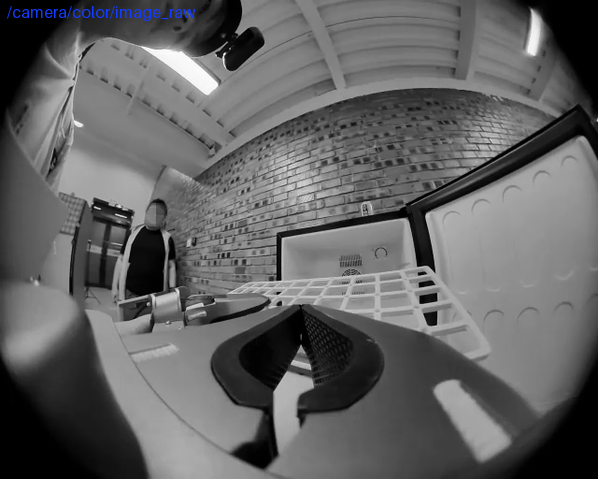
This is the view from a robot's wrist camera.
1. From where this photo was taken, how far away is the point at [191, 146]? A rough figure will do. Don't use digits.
one hundred fifty-two centimetres
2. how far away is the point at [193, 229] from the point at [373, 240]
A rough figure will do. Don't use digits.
one hundred eighty-two centimetres
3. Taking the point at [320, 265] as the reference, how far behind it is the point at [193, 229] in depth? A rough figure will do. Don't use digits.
eighty-five centimetres
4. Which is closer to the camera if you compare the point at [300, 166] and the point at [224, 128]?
the point at [300, 166]
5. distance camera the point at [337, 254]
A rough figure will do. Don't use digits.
fifty-seven centimetres
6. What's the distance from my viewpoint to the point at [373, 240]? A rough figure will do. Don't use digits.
forty-five centimetres
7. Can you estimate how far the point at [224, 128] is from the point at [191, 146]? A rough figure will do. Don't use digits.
fifty-seven centimetres
